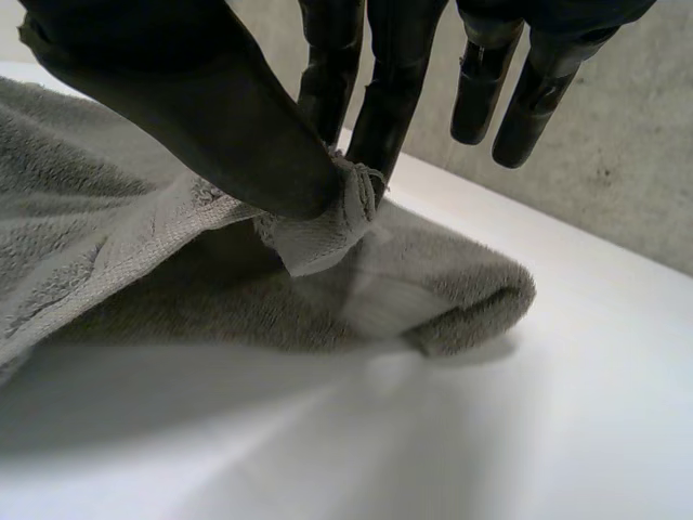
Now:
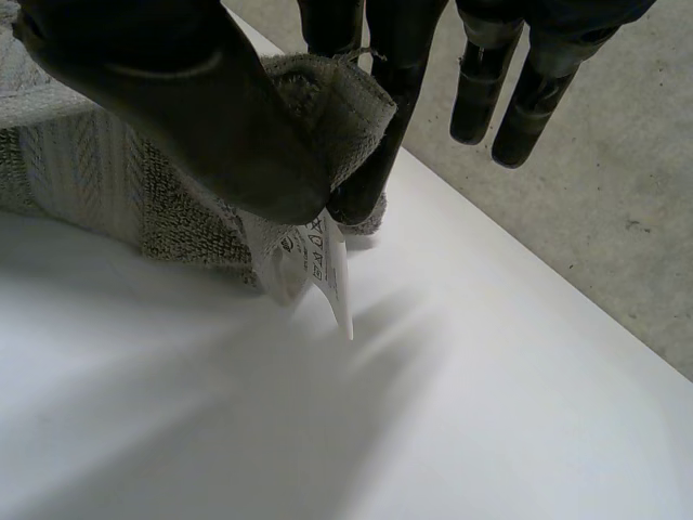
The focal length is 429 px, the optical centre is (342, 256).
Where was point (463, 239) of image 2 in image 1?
[611, 291]
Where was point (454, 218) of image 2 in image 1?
[589, 265]
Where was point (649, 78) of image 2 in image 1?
out of view
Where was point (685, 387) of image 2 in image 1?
out of view
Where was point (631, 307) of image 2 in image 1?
out of view
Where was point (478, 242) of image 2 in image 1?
[628, 288]
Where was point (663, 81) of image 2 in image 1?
out of view
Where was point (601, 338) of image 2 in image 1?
out of view
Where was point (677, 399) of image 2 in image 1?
out of view
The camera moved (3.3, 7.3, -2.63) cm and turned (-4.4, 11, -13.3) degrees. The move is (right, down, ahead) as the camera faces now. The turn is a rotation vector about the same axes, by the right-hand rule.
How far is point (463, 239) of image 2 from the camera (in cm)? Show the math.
Match in image 1: (611, 291)
Lens distortion: small
With the camera's turn undone = (611, 291) rotated by (4.4, -11, 13.3) degrees = (497, 303)
Shift in y = 303 − 239 = 64 px
Pixels from centre = 303 − 256 = 47 px
Depth = (focal length × move down − pixels from centre × move ahead) ÷ shift = (429 × 7.3 − 47 × (-2.63)) ÷ 64 = (3131.7 − (-123.61)) ÷ 64 = 3255.31 ÷ 64 = 50.9 cm
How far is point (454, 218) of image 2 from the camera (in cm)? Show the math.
Match in image 1: (589, 265)
Lens distortion: small
With the camera's turn undone = (589, 265) rotated by (4.4, -11, 13.3) degrees = (485, 276)
Shift in y = 276 − 218 = 58 px
Pixels from centre = 276 − 256 = 20 px
Depth = (focal length × move down − pixels from centre × move ahead) ÷ shift = (429 × 7.3 − 20 × (-2.63)) ÷ 58 = (3131.7 − (-52.6)) ÷ 58 = 3184.3 ÷ 58 = 54.9 cm
